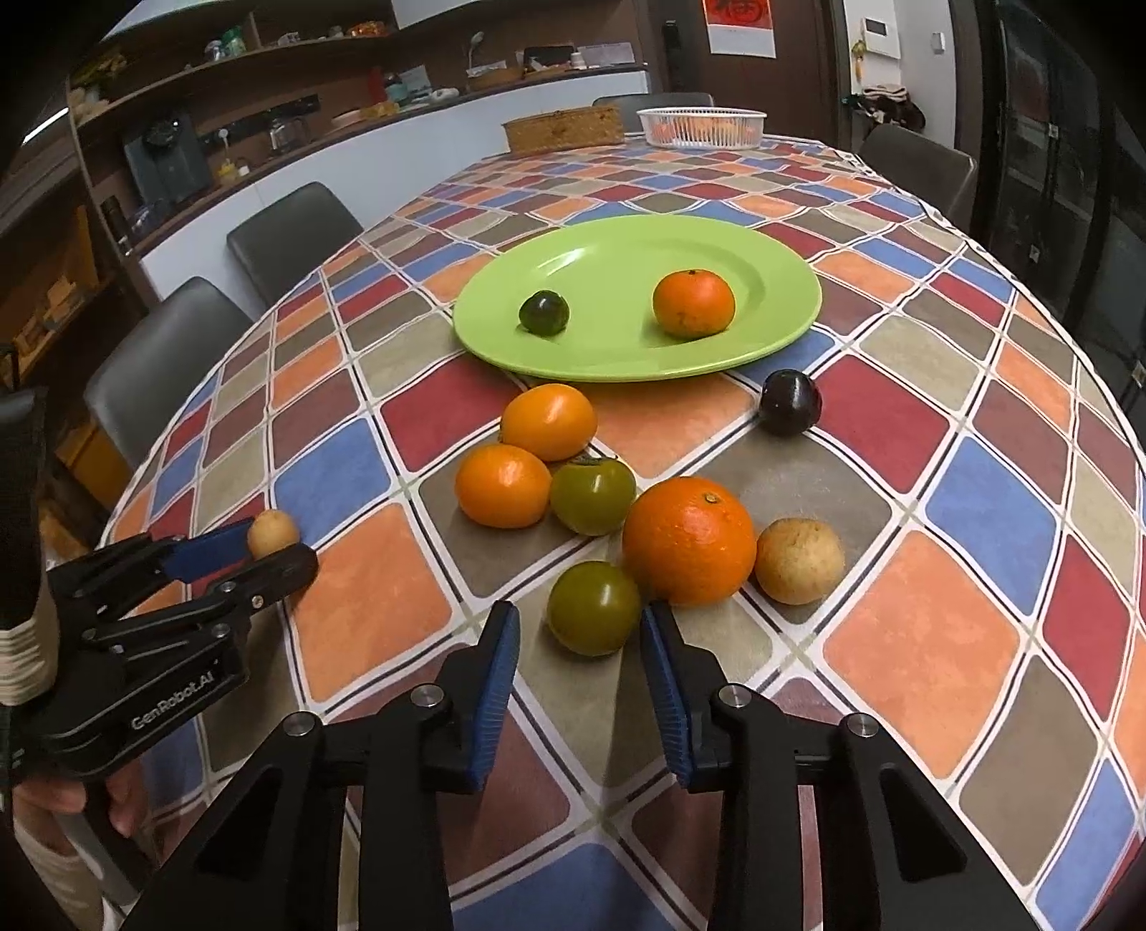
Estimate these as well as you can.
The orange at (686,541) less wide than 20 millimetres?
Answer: no
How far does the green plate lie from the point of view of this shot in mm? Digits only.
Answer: 276
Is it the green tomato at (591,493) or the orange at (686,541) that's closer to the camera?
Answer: orange
